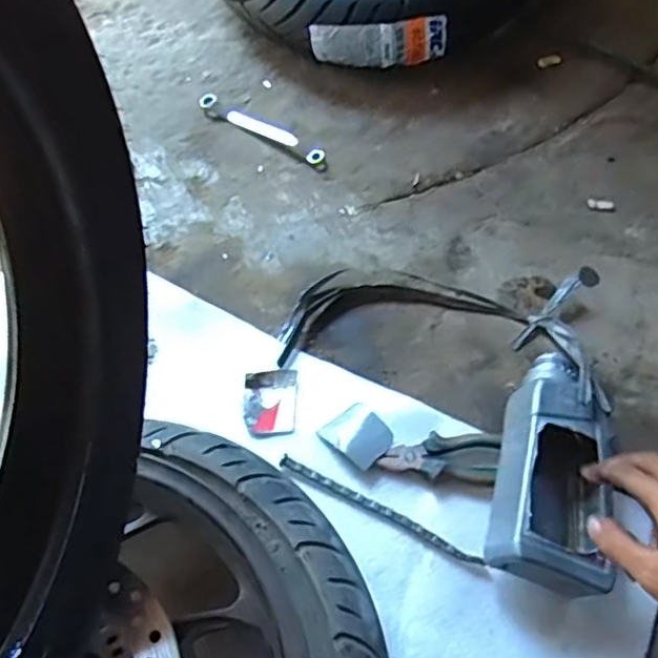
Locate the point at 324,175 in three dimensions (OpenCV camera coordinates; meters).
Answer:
(-0.006, -0.195, 0.842)

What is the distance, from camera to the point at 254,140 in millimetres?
867

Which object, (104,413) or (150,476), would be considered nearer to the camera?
(104,413)

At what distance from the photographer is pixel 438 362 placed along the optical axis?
0.72 meters

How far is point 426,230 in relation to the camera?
807 millimetres

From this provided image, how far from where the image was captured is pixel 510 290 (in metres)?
0.77

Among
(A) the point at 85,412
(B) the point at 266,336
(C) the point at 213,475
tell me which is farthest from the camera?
(B) the point at 266,336

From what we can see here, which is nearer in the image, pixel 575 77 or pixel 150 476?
pixel 150 476

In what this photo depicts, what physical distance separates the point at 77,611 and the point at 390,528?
1.028 feet

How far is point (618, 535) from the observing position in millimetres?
457

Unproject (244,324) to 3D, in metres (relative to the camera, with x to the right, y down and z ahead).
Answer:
(-0.093, -0.005, 0.730)

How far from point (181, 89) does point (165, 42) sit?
0.10 m

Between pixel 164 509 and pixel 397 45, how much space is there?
0.65 metres

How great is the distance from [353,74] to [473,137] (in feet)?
0.63

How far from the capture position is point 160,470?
1.696 ft

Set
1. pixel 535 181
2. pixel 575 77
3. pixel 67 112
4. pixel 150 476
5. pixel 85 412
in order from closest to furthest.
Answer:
pixel 67 112 < pixel 85 412 < pixel 150 476 < pixel 535 181 < pixel 575 77

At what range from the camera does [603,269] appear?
2.571ft

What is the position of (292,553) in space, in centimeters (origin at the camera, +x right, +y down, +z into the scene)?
(-3.0, 18.5, 54.5)

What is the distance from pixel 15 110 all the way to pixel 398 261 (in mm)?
516

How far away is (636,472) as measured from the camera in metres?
0.49

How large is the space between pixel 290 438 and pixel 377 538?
0.426 ft

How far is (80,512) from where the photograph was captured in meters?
0.40
